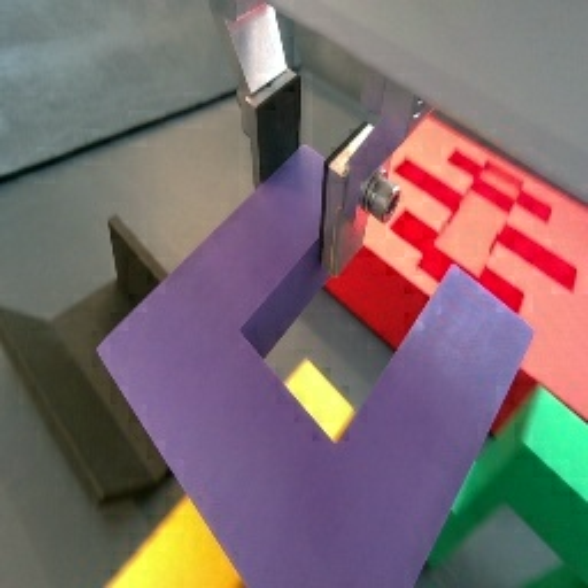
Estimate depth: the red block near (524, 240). roughly 31.8 cm
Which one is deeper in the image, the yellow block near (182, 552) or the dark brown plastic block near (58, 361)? the dark brown plastic block
